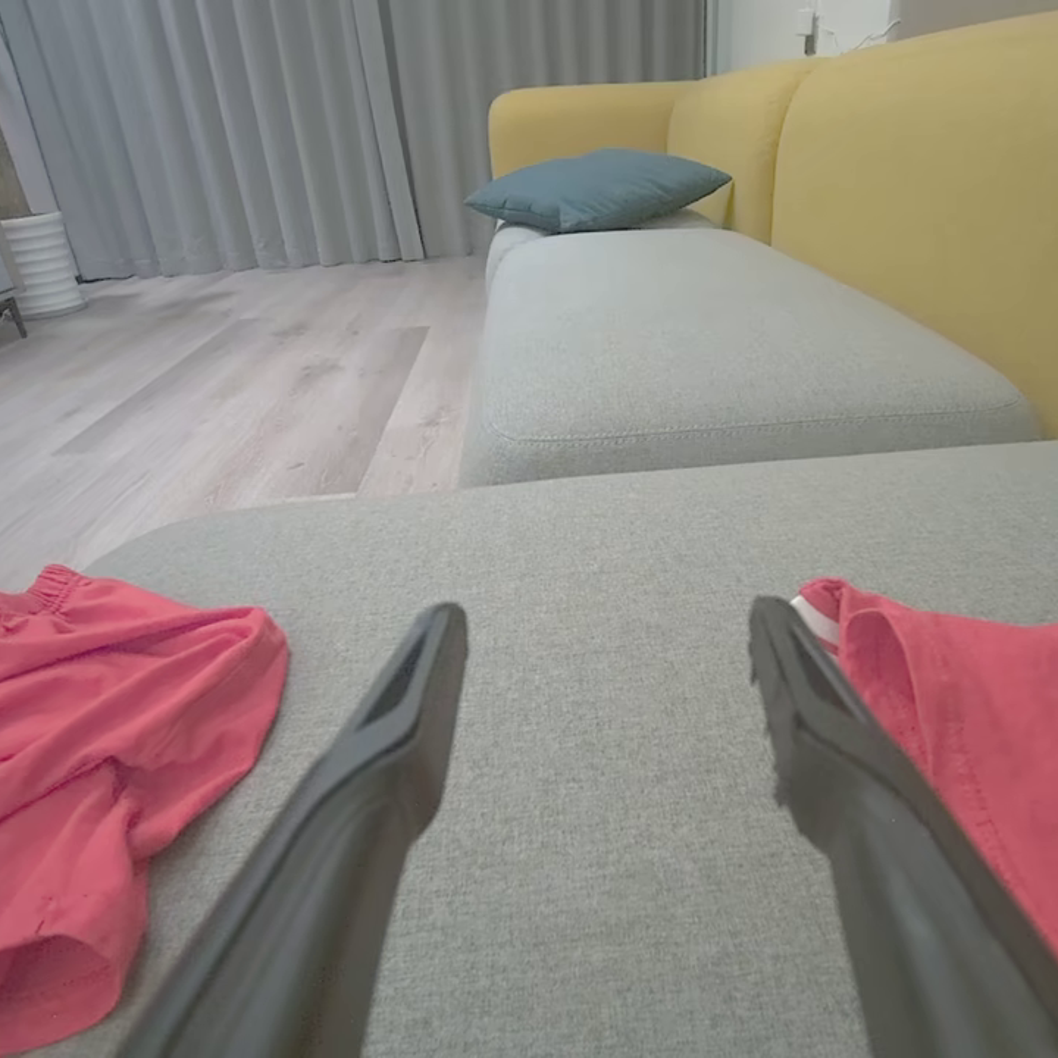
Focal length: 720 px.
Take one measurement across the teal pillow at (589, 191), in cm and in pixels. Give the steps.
Actual span ≈ 64.1 cm
Opposite edges: (468, 205), (728, 176)
Span in the image = √((728 − 468)² + (205 − 176)²) = 262 px
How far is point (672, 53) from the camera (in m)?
3.225
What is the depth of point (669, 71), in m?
3.258
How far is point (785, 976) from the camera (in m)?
0.196
